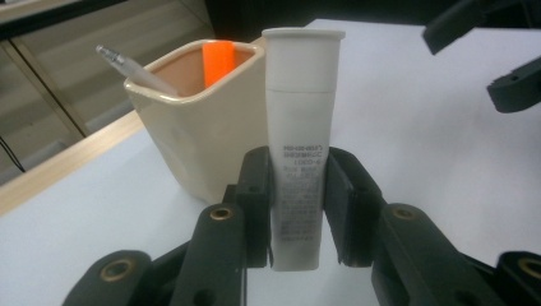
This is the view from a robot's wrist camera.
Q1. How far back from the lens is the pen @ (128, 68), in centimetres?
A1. 17.9 cm.

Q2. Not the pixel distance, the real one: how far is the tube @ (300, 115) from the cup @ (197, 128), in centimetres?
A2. Somewhere around 9.2 cm.

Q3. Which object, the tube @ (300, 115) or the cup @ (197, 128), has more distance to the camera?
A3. The cup is the more distant one.

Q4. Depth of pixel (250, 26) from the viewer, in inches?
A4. Maybe 53.9 in.

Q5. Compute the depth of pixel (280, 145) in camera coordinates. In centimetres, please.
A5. Maybe 9.0 cm.

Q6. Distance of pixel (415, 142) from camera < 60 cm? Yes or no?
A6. yes

